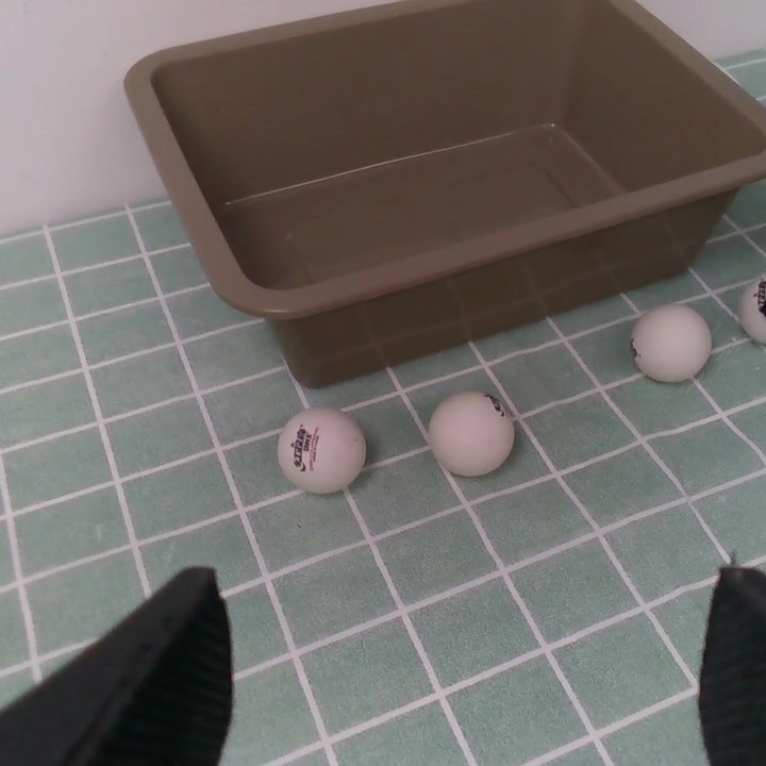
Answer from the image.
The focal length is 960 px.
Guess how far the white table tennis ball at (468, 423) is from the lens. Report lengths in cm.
42.9

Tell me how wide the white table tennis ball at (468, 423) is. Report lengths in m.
0.039

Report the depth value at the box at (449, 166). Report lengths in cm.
62.0

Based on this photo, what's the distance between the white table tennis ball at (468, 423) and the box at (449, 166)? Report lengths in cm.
25.0

